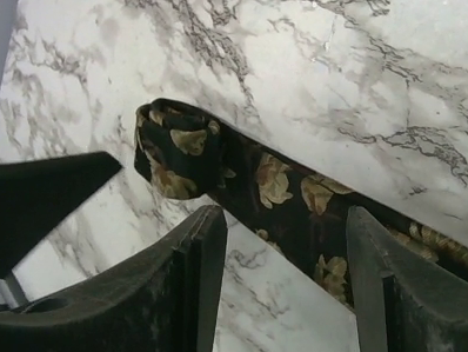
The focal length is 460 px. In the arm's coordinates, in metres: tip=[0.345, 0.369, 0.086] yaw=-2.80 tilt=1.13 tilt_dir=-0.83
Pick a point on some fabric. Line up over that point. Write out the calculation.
Fabric: at (192, 155)
Going straight down, the gripper lands at: (386, 216)
Gap right in the image ≈ -0.081 m
Gap up in the image ≈ 0.030 m
Image right, in the arm's axes = (cos(yaw), sin(yaw)) = (cos(-2.80), sin(-2.80)) = (-0.942, -0.335)
Image up, in the arm's axes = (-sin(yaw), cos(yaw)) = (0.335, -0.942)
Move = gap right * image right + gap up * image up = -0.081 * (-0.942, -0.335) + 0.030 * (0.335, -0.942) = (0.086, -0.001) m
New position = tip + move = (0.345, 0.369) + (0.086, -0.001) = (0.431, 0.368) m
Distance to move = sqrt(0.086^2 + (-0.001)^2) = 0.086 m
Lined up already (within 0.02 m)? 0.086 >= 0.02, so no
